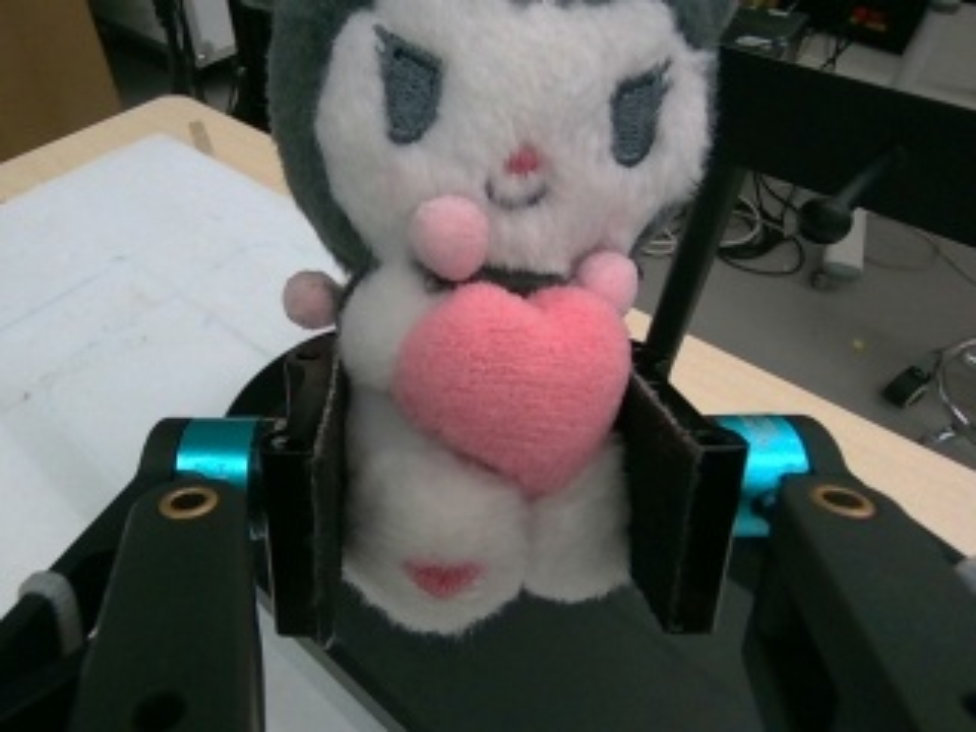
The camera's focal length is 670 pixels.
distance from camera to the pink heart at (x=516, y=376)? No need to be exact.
About 3 inches.

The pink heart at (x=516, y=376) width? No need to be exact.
It measures about 1 inch.

